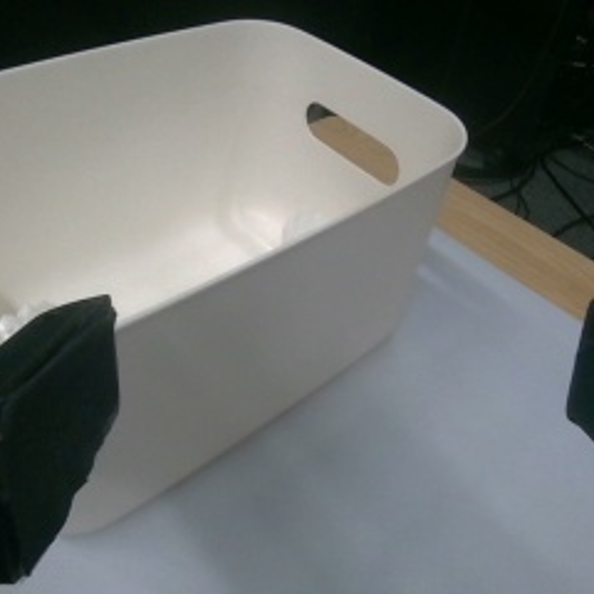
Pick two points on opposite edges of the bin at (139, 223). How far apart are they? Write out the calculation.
Real size ~ 22.5 cm
Opposite edges: (94, 51), (238, 441)
Size in pixels = sqrt((238 - 94)**2 + (441 - 51)**2) = 416 px
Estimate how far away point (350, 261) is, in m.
0.23
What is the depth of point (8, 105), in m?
0.28
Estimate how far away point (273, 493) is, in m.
0.28
